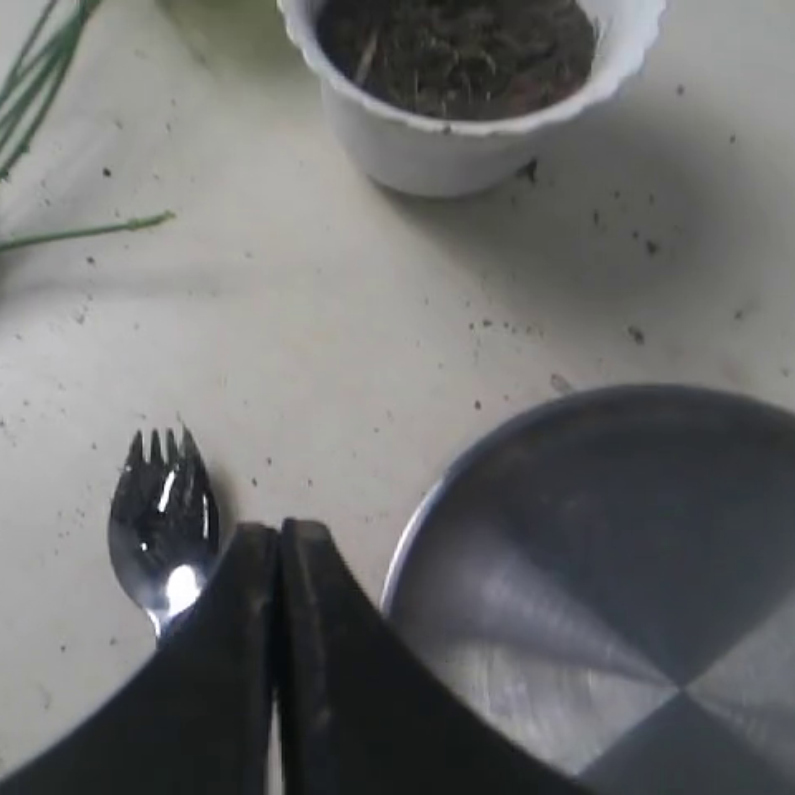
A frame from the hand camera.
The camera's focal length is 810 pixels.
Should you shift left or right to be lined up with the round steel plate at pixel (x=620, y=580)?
My answer: right.

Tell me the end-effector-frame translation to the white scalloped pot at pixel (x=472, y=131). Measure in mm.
The gripper should go 60 mm to the right, 51 mm up and 156 mm forward.

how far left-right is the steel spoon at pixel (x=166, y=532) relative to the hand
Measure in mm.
38 mm to the left, approximately.

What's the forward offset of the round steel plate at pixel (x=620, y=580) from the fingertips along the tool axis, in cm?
It's 13.0 cm.

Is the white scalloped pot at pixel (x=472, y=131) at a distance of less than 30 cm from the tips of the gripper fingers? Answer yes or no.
yes

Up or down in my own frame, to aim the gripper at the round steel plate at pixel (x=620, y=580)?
In the gripper's own frame, the vertical direction toward the round steel plate at pixel (x=620, y=580) is down.

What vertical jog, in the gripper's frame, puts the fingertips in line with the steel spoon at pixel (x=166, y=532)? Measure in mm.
For the arm to point straight at the steel spoon at pixel (x=166, y=532), its up/down shift in the gripper's frame is 80 mm down.

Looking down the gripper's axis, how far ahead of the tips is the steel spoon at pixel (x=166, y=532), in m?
0.140 m along the approach axis.

